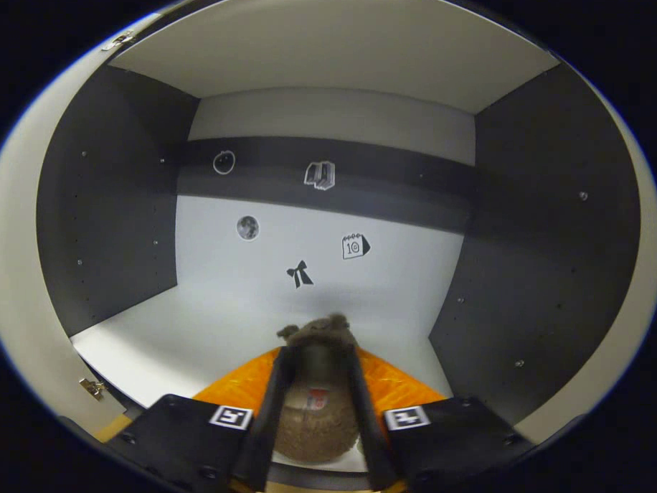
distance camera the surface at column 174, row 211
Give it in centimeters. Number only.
34.7
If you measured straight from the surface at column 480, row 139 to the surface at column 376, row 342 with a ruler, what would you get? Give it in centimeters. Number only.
39.9
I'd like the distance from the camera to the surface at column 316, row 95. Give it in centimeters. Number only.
28.7
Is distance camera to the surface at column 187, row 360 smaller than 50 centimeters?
Yes
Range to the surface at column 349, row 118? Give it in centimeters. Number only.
29.1
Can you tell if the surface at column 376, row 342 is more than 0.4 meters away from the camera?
No
